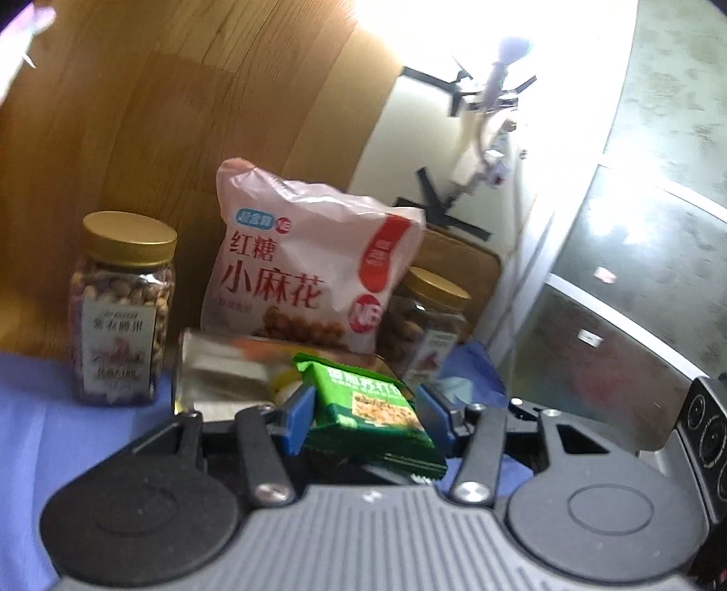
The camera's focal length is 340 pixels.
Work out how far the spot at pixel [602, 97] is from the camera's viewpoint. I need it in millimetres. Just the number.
478
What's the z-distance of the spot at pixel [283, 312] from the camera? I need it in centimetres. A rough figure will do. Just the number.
32
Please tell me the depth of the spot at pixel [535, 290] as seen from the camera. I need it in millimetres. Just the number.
612
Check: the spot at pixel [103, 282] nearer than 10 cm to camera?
No.
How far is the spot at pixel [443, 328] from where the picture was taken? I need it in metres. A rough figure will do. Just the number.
0.42
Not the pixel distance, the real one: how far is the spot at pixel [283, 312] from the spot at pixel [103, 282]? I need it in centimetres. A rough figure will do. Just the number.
17
